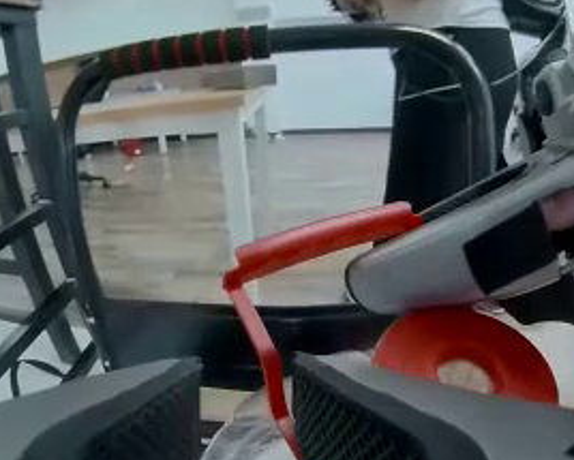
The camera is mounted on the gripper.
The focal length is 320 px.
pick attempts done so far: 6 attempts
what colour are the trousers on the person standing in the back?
black
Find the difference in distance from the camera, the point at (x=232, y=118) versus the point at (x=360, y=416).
~562 mm.
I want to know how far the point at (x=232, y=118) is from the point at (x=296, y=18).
~3517 mm.
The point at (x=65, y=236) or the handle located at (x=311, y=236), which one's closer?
The handle located at (x=311, y=236).
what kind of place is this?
an indoor room with a wood-look floor
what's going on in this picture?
a gripper's two dark jaws are near a bent red piece, with a black-framed cart or chair-like handle, a table and a standing person behind.
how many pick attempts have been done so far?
6 attempts have been done so far.
